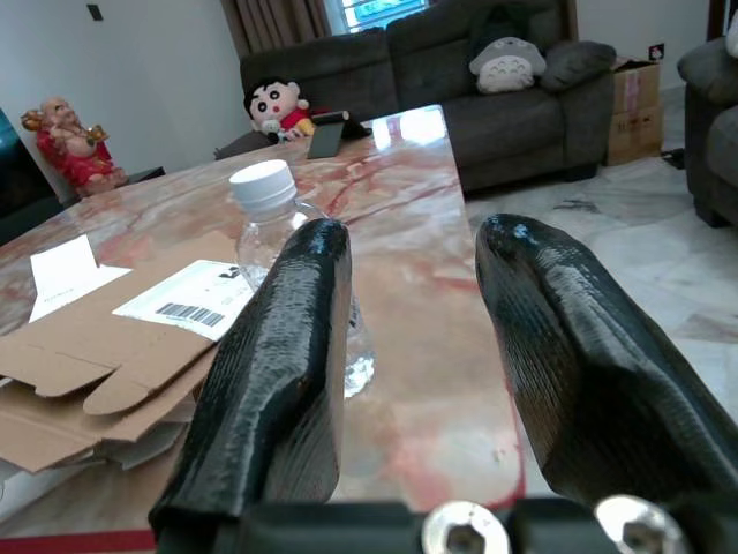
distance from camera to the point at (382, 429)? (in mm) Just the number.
236
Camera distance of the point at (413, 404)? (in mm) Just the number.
246
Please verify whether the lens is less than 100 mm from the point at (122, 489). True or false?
False
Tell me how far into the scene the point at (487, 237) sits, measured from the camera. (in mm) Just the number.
89
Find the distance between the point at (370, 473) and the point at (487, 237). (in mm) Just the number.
163
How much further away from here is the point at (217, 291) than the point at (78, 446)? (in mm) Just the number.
128
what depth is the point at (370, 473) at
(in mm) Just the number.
215
